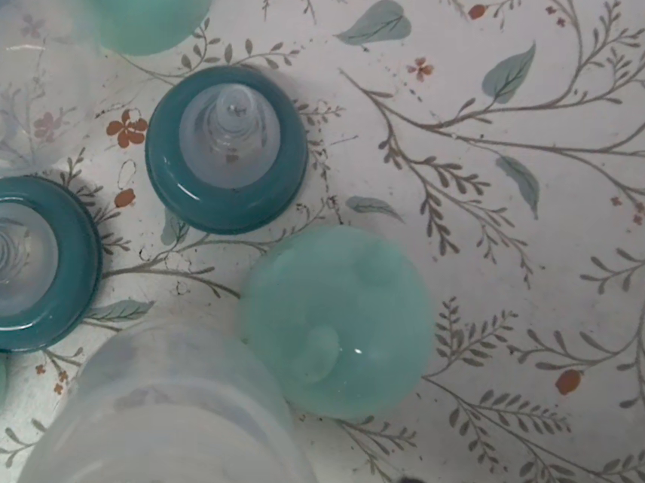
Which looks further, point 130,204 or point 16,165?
point 130,204

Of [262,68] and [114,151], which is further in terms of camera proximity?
[262,68]

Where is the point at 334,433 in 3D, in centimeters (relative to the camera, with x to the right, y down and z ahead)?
(0.2, 7.2, 21.6)

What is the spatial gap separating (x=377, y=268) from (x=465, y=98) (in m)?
0.109

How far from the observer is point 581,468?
242mm

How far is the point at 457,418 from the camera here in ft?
0.758

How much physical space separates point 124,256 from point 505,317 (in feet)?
0.526

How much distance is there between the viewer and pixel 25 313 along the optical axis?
0.552ft

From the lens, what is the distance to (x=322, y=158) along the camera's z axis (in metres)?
0.231

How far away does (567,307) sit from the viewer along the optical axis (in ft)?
0.822

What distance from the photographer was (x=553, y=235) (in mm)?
254

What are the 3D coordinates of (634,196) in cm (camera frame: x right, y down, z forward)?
(12.5, -1.9, 26.6)

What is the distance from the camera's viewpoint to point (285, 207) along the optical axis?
213mm

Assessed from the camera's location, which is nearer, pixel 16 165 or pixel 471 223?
pixel 16 165

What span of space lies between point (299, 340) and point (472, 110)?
0.134 m

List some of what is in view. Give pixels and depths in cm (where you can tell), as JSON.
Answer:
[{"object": "collar", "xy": [16, 261], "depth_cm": 16.4}, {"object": "clear bottle", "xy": [160, 408]}]

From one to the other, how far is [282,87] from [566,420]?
17.1cm

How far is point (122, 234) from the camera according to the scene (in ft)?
0.664
